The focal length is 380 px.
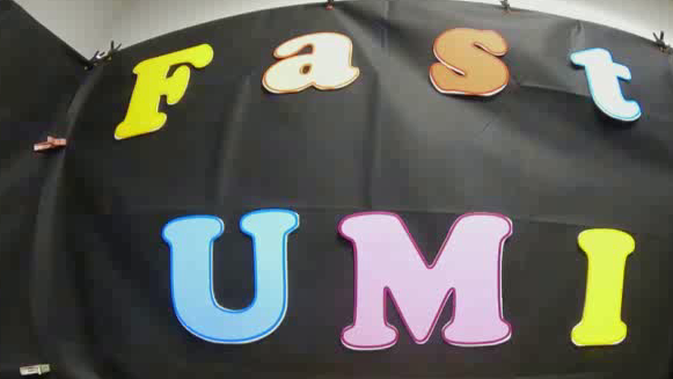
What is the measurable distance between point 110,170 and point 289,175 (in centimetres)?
53.3

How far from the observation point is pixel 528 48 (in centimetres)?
91.1

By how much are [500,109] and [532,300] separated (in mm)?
527

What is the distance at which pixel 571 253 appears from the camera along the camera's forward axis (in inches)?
28.41

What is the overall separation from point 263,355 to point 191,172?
1.689 ft

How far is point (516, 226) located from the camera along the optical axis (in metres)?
0.756

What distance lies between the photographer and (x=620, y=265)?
69.5 centimetres

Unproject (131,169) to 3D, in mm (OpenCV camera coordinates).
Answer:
(-546, -101, 916)

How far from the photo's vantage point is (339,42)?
96.1 centimetres

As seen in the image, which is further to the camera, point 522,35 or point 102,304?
point 522,35

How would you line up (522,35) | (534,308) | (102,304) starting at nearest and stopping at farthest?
(534,308) → (102,304) → (522,35)

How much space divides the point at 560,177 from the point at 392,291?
49.5 centimetres

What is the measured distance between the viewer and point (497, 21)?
0.953 m

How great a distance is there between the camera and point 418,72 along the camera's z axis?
0.907 meters

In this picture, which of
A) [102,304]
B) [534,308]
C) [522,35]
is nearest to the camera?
[534,308]

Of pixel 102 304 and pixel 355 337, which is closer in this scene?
pixel 355 337

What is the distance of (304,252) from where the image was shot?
0.797 meters

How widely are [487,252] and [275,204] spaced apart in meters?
0.473

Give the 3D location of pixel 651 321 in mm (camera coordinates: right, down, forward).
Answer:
(769, 320, 641)

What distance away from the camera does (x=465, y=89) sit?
34.93 inches

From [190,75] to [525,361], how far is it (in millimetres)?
1189

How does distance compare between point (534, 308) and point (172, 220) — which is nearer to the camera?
point (534, 308)

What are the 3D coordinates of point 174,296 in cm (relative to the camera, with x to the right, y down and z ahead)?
(-39.0, 25.2, 80.6)
